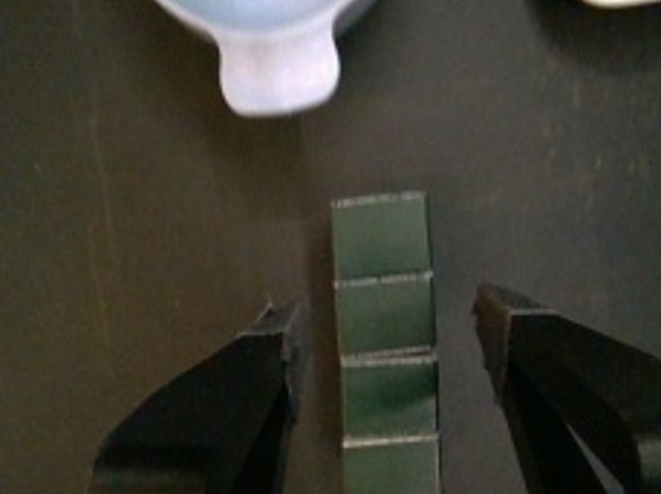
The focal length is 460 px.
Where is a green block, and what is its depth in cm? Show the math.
Position in the image: (376, 235)
Opposite edges: (336, 239), (425, 232)
Span in the image = √((425 - 336)² + (239 - 232)²) = 89 px
Actual span ≈ 2.8 cm
Distance from the camera = focal length · actual span / span in the image = 460 · 2.8 / 89 = 14.5 cm
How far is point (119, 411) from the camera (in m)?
0.189
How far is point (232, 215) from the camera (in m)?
0.189
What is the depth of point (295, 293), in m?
0.189
